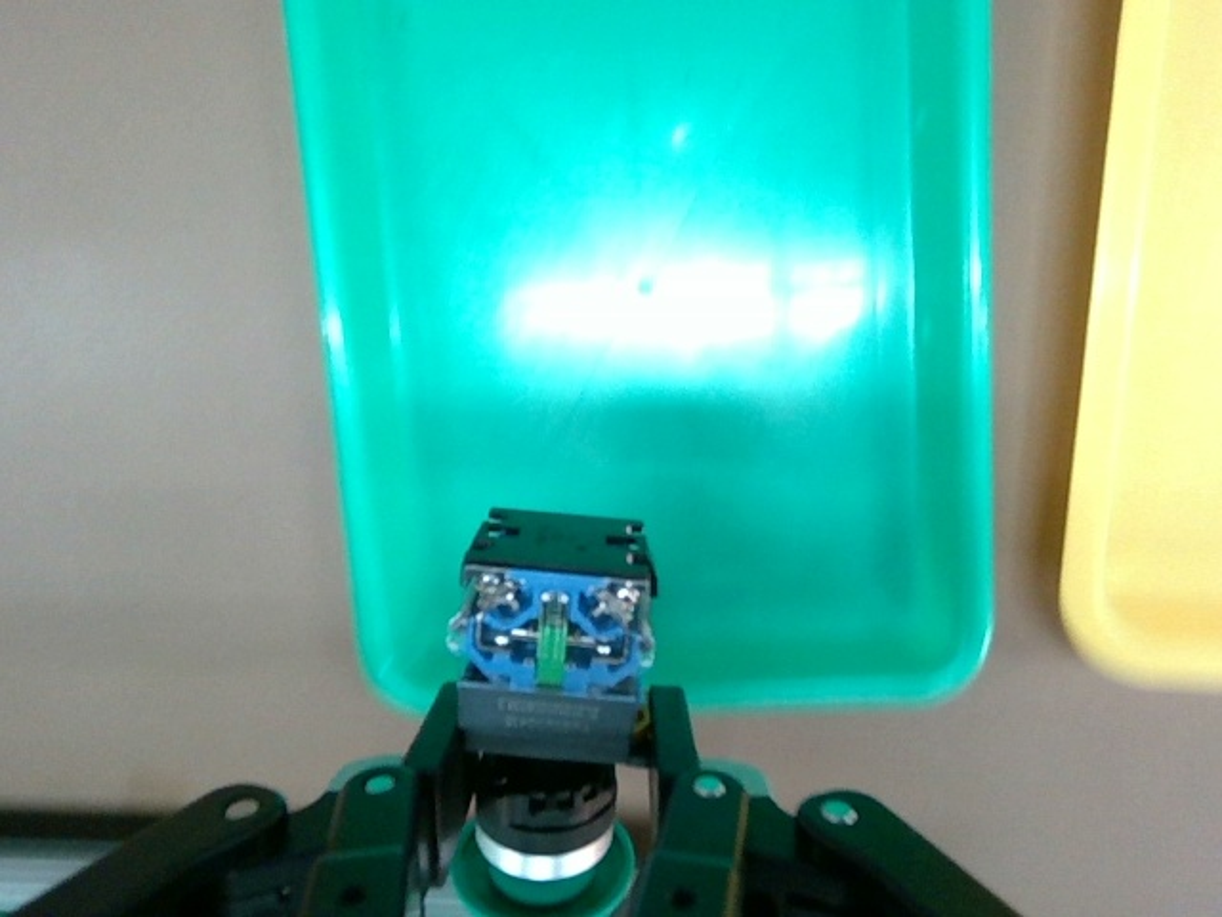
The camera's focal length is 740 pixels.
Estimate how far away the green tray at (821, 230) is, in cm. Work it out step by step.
Actual span ≈ 24.9 cm
Opposite edges: (327, 356), (990, 356)
Span in pixels = 990 − 327 = 663 px
Depth = focal length × actual span / span in pixels = 740 × 24.9 / 663 = 27.8 cm
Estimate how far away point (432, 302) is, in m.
0.305
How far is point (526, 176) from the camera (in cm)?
29.5
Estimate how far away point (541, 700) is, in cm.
13.4
